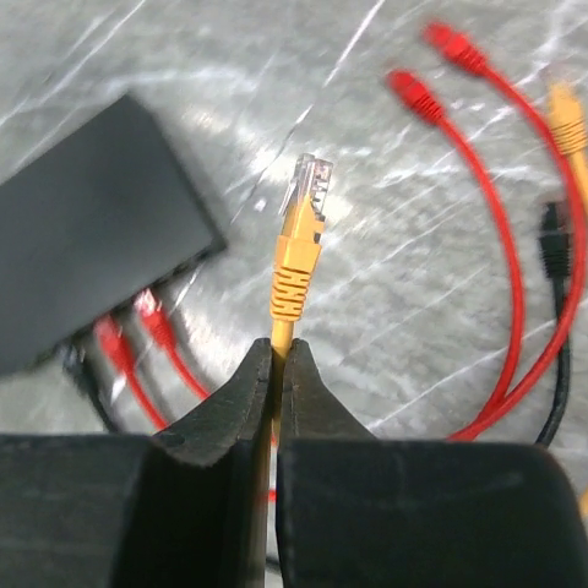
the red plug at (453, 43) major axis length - 4 cm
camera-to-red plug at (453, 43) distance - 25 cm
